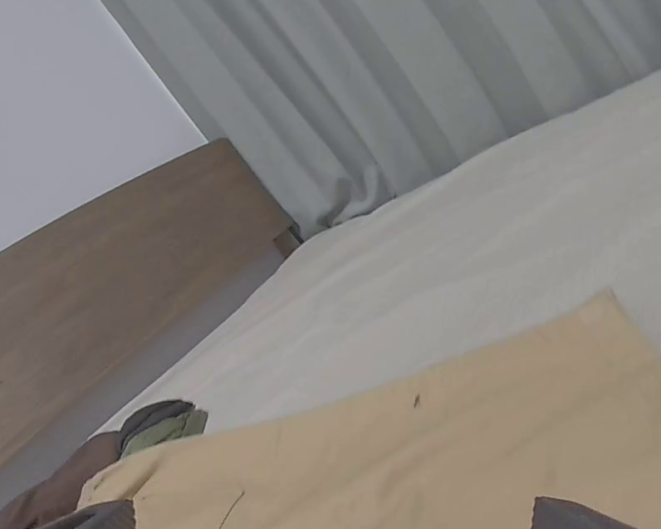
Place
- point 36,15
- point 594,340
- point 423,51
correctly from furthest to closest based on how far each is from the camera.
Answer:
point 36,15 > point 423,51 > point 594,340

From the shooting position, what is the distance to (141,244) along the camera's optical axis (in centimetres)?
113.4

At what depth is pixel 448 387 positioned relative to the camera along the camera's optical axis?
265 millimetres

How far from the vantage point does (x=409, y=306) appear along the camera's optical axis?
0.462m

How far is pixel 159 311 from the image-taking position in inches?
43.12

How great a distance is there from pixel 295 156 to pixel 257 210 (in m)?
0.222

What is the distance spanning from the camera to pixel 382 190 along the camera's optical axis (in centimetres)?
127.3

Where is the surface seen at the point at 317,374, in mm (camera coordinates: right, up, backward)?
(-14, -117, -448)

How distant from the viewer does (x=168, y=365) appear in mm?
1063

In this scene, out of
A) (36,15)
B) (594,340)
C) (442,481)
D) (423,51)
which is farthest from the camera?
(36,15)

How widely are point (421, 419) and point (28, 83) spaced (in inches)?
56.85

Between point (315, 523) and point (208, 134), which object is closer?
point (315, 523)

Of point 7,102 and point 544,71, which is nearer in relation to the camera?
point 544,71

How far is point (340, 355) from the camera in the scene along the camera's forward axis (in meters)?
0.460

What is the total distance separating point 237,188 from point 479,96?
0.800 meters

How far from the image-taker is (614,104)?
68.7 centimetres

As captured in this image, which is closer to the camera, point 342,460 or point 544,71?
point 342,460

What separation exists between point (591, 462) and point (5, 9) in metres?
1.756

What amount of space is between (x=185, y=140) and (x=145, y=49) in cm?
35.9

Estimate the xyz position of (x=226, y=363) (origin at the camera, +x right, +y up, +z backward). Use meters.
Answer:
(-0.179, -0.168, -0.716)

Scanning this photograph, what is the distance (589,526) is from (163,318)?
1146mm

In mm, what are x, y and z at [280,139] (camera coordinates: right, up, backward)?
(-157, 394, -1328)

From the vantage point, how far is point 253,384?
1.802ft
